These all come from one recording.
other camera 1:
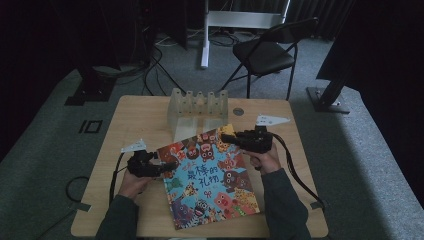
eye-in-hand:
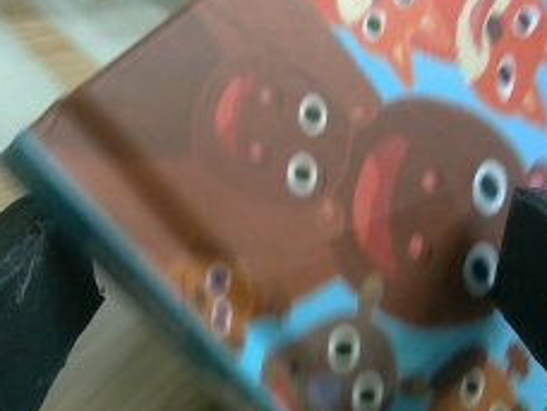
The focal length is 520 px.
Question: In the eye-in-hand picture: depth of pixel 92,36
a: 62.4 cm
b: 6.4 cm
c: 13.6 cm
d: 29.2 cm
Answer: d: 29.2 cm

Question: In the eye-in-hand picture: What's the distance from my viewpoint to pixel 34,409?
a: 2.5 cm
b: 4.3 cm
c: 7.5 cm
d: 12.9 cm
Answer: c: 7.5 cm

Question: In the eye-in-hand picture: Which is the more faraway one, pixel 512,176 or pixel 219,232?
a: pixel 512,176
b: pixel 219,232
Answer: a: pixel 512,176

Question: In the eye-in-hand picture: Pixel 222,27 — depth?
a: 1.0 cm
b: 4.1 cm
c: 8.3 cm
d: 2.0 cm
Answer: c: 8.3 cm

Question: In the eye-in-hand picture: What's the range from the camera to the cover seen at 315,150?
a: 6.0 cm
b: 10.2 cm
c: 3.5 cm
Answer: b: 10.2 cm

